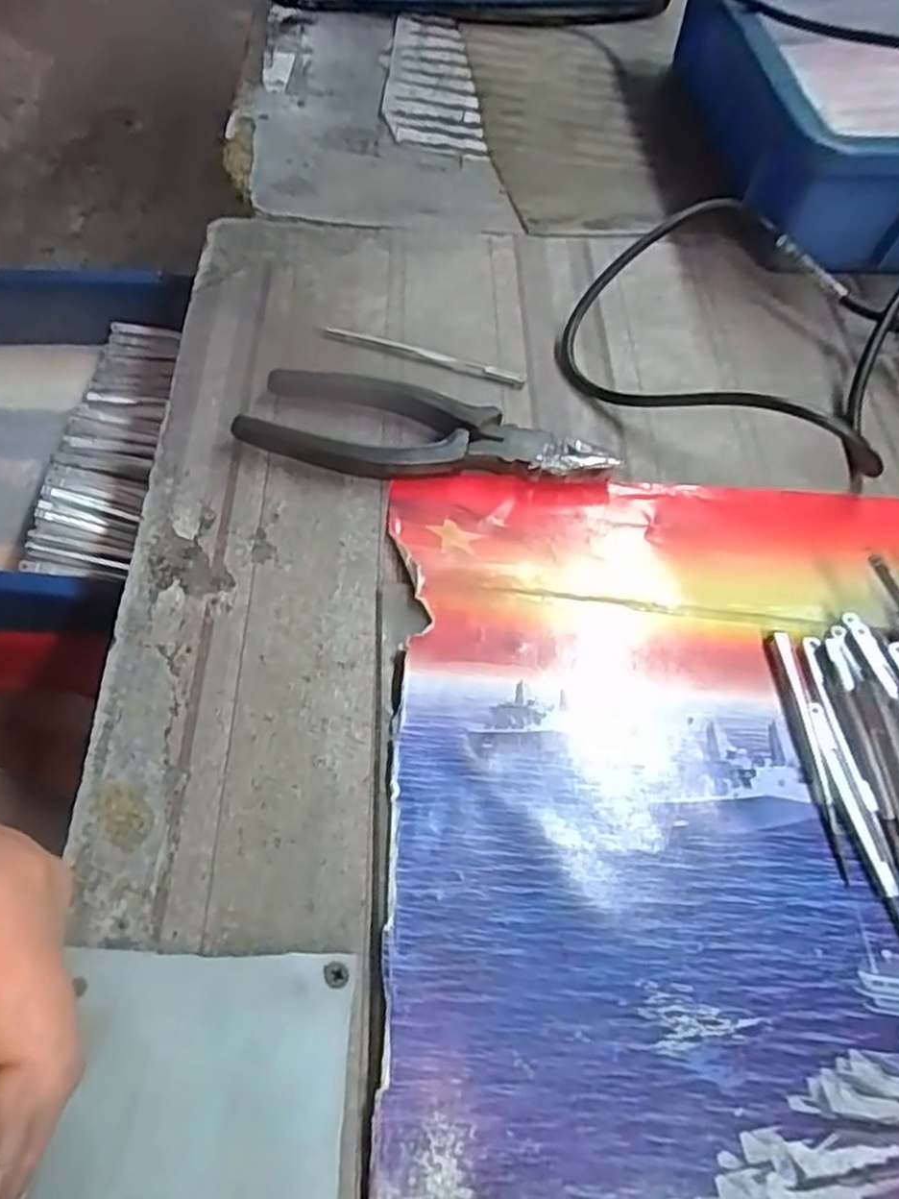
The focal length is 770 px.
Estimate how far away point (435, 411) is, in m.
0.34
